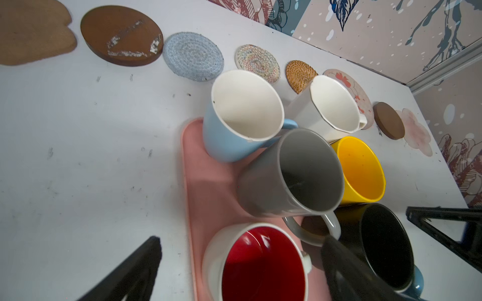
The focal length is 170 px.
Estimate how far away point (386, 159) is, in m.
0.419
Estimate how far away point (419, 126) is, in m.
0.546
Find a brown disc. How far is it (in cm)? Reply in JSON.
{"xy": [122, 35], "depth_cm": 26.2}
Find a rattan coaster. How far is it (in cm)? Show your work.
Pixel: (193, 55)
Opposite edges: (164, 46), (223, 66)
Size in pixels = √((223 − 164)² + (66 − 46)²) = 62 px
Physical size ≈ 10.7 cm
Depth = focal length × physical size / size in pixels = 170 × 10.7 / 62 = 29.3 cm
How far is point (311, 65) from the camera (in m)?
0.449
